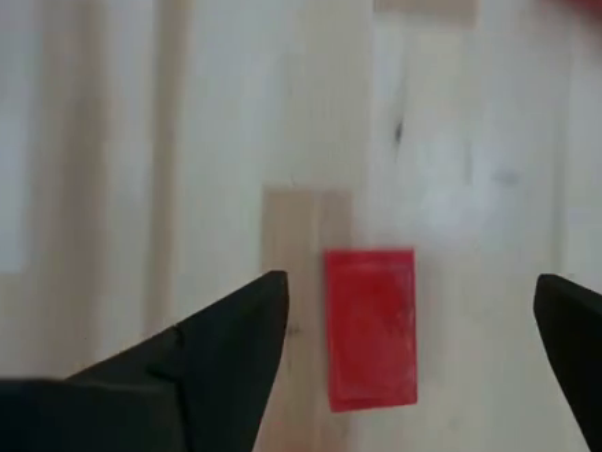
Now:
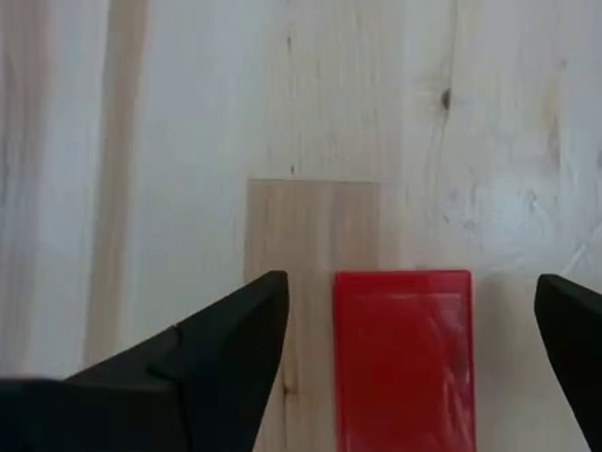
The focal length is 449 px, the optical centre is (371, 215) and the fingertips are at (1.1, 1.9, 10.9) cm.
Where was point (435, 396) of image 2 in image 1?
[392, 337]
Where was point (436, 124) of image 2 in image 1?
[392, 148]
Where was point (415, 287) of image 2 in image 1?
[378, 260]
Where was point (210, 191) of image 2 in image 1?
[235, 194]
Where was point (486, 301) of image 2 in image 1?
[423, 268]
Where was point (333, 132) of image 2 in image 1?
[321, 154]
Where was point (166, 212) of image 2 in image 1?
[203, 208]
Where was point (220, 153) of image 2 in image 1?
[241, 166]
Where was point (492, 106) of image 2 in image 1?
[430, 136]
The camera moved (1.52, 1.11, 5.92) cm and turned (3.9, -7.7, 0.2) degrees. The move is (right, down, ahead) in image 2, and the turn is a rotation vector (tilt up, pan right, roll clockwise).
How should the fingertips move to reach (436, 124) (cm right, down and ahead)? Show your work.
Match in image 1: (392, 148)
Lens distortion: small
Corrected for the turn = (392, 148) rotated by (-3.9, 7.7, -0.2) degrees = (453, 178)
Disparity in y = 178 - 124 = 54 px
Pixels from centre = 178 - 215 = -37 px
Depth = (focal length × move down - pixels from centre × move ahead) / disparity = (449 × 1.11 - (-37) × 5.92) / 54 = (498.39 - (-219.04)) / 54 = 717.43 / 54 = 13.3 cm
Right of the camera = (x - centre x) × depth / focal length = (436 - 371) × 13.3 / 449 = 1.9 cm
Down from the camera = (y - centre y) × depth / focal length = (124 - 215) × 13.3 / 449 = -2.7 cm
From the fingertips = (right, down, depth) - fingertips = (1.9, -2.7, 13.3) - (1.1, 1.9, 10.9) = (0.8, -4.6, 2.4) cm
Between the fingers? no
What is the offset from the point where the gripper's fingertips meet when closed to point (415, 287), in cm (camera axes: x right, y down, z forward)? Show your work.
Match in image 1: (378, 260)
Lens distortion: small
Corrected for the turn = (378, 260) rotated by (-3.9, 7.7, -0.2) degrees = (439, 292)
Disparity in x = 439 - 415 = 24 px
Pixels from centre = 439 - 371 = 68 px
Depth = (focal length × move right - pixels from centre × move ahead) / disparity = (449 × 1.52 - 68 × 5.92) / 24 = (682.48 - 402.56) / 24 = 279.92 / 24 = 11.7 cm
Right of the camera = (x - centre x) × depth / focal length = (415 - 371) × 11.7 / 449 = 1.1 cm
Down from the camera = (y - centre y) × depth / focal length = (287 - 215) × 11.7 / 449 = 1.9 cm
From the fingertips = (right, down, depth) - fingertips = (1.1, 1.9, 11.7) - (1.1, 1.9, 10.9) = (0.0, 0.0, 0.8) cm
Between the fingers? maybe
